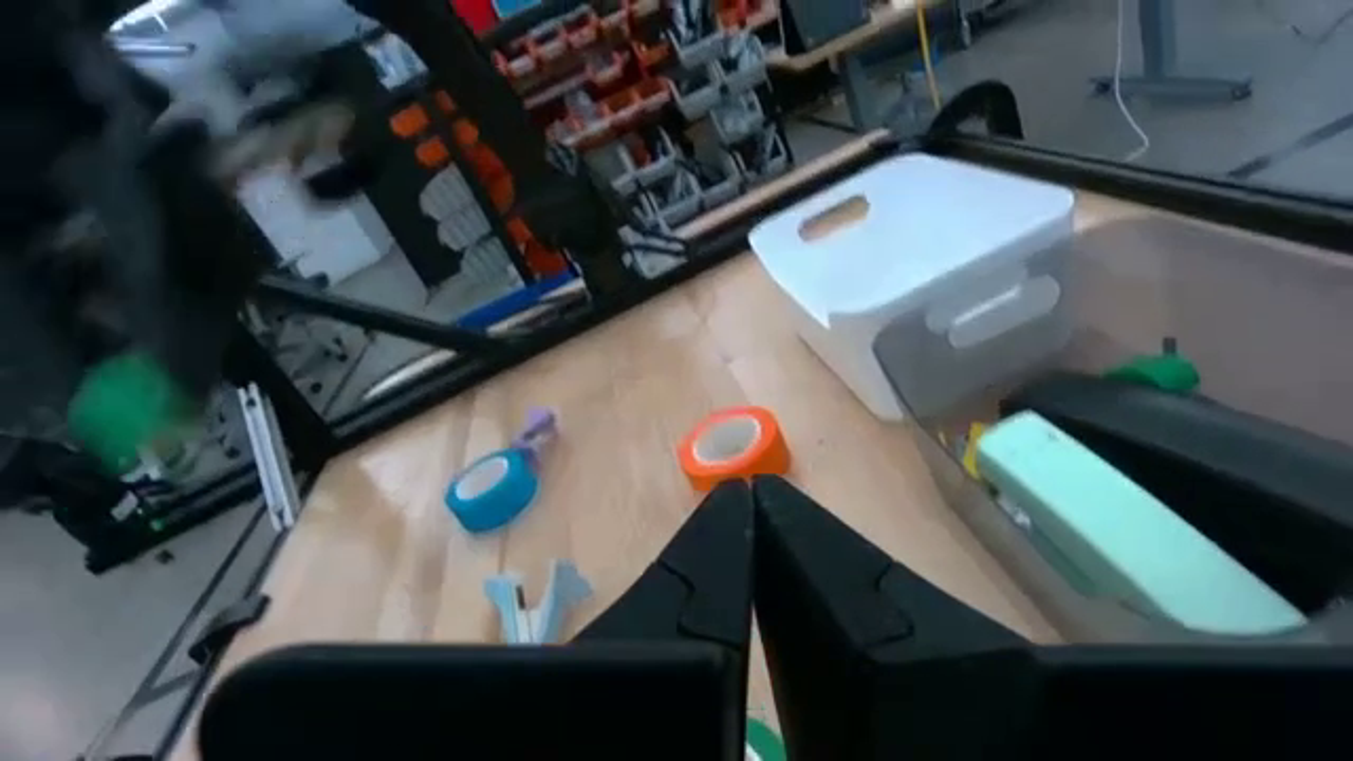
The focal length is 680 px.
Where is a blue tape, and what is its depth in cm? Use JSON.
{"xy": [491, 493], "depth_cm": 46.9}
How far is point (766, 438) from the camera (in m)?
0.39
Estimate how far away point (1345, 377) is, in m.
0.24
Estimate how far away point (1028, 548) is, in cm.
23.4
